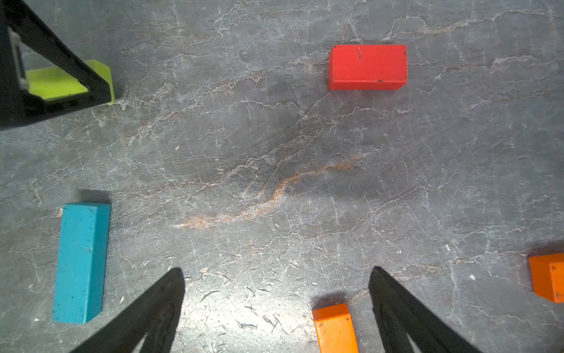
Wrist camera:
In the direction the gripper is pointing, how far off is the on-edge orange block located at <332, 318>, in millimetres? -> 28
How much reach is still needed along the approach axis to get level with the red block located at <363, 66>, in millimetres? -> 119
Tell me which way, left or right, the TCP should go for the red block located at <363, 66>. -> right
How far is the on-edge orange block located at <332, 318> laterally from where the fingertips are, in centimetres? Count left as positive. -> -4.2
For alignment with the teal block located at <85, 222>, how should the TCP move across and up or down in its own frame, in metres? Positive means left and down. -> (0.161, 0.021)
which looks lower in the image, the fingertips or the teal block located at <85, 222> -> the fingertips
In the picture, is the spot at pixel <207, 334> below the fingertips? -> yes
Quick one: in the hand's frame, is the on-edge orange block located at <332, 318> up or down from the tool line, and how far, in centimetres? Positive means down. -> 7.8
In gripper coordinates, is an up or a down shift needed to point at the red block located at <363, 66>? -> up
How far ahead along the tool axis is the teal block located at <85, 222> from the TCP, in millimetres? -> 64
